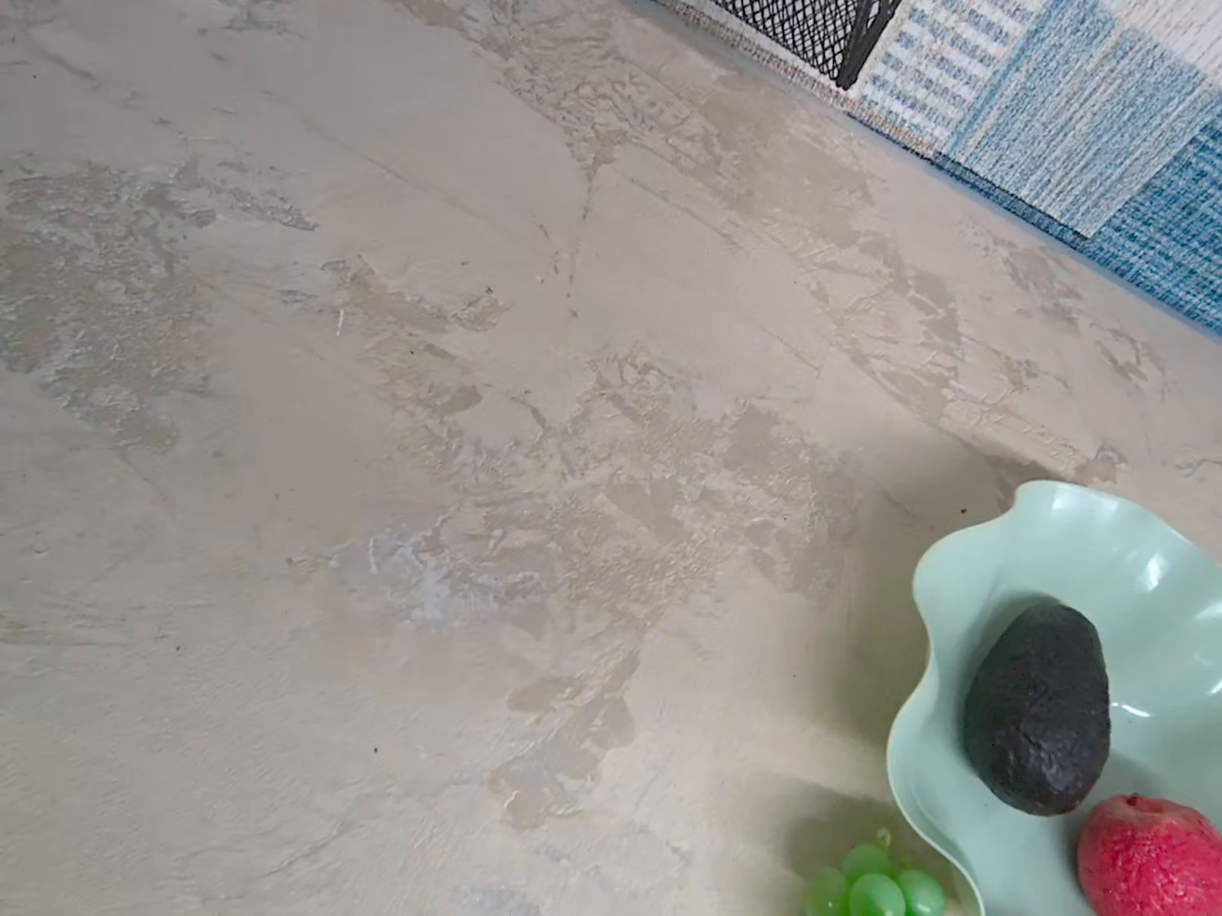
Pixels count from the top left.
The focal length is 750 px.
The true length of the dark avocado seen at (x=1042, y=698), not its pixel size, is 3.3 in.
The physical width of the dark avocado seen at (x=1042, y=698) comes out to 2.3 in.
The red apple seen at (x=1153, y=859) sits 11.8 in from the camera.
